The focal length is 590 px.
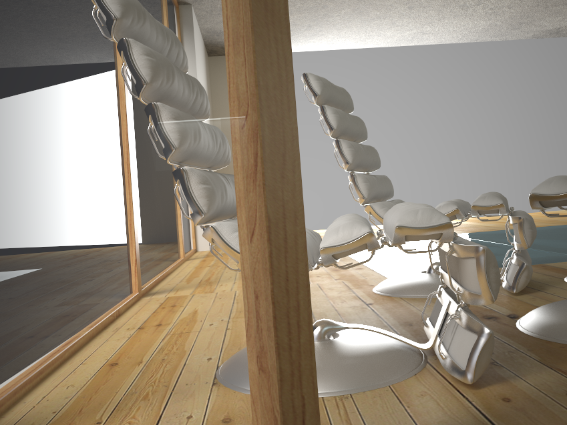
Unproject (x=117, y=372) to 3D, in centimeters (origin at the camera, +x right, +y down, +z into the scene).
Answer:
(-18, 17, 64)

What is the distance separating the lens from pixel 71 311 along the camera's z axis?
0.60 m

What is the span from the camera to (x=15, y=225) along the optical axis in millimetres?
565

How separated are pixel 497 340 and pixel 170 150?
1246mm

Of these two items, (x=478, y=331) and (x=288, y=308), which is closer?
(x=288, y=308)

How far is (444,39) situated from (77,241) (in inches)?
315

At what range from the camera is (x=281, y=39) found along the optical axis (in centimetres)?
84

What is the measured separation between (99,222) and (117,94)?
142 mm

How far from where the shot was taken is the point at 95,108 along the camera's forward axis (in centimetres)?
63

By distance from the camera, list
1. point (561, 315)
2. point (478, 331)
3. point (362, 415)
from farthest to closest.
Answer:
1. point (561, 315)
2. point (478, 331)
3. point (362, 415)

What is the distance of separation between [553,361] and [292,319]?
34.1 inches

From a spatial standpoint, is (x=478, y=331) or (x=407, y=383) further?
(x=407, y=383)

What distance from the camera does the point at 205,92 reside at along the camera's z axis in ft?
2.45

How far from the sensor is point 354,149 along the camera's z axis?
2.48 metres

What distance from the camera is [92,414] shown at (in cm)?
62

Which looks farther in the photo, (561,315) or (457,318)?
(561,315)

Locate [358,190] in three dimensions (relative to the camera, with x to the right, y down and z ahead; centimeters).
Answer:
(31, -9, 243)

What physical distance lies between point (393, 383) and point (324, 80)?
155cm

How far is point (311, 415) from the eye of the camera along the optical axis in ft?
2.79

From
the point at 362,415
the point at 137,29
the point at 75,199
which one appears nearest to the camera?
the point at 75,199

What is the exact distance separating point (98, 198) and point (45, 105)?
4.2 inches

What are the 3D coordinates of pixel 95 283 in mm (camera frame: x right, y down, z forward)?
(-195, 73, 624)

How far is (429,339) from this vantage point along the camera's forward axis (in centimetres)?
158
